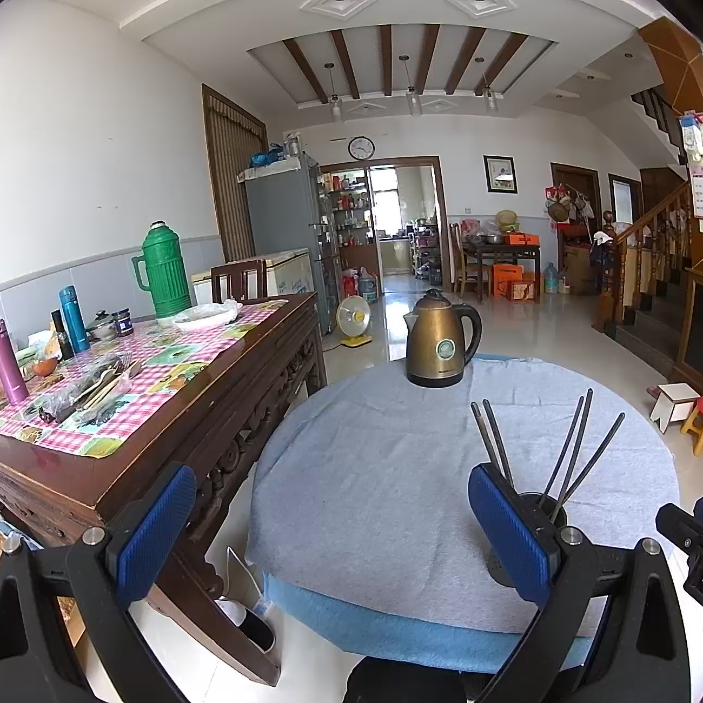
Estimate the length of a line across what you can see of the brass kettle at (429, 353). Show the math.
Actual span ~ 22.1 cm
Opposite edges: (415, 383), (453, 304)
Span in the image = sqrt((453 - 415)**2 + (383 - 304)**2) = 88 px
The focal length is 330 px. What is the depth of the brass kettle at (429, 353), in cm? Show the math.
Distance = focal length * actual span / span in the image = 330 * 22.1 / 88 = 82.9 cm
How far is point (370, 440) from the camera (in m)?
0.637
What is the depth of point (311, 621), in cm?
32.7
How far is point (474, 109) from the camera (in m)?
3.147
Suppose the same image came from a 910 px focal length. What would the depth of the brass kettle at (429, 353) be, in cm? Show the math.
Distance = focal length * actual span / span in the image = 910 * 22.1 / 88 = 228.5 cm
